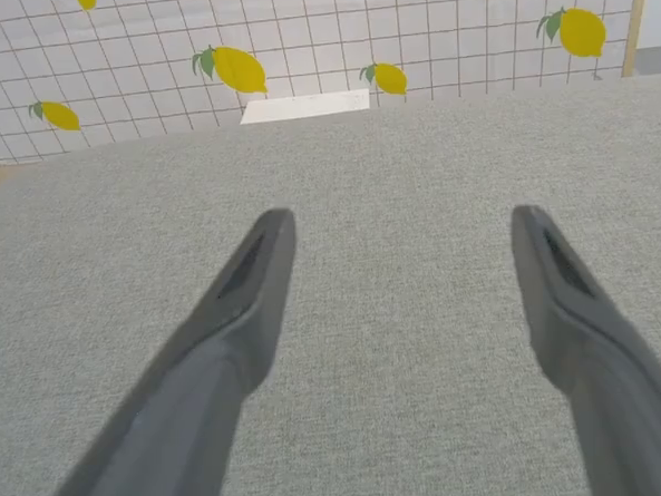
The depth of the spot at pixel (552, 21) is 861mm.
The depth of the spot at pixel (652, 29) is 1033mm.
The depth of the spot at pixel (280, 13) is 875mm.
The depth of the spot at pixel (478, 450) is 214mm.
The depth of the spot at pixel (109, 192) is 411mm.
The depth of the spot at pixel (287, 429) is 237mm.
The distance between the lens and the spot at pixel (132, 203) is 390mm.
